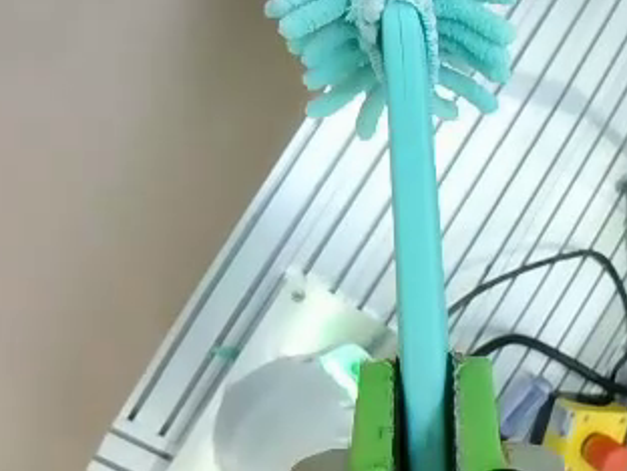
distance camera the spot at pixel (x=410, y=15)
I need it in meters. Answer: about 0.154 m
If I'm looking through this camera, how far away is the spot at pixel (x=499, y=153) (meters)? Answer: about 0.630 m
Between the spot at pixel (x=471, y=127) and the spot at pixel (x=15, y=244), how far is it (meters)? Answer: about 0.391 m
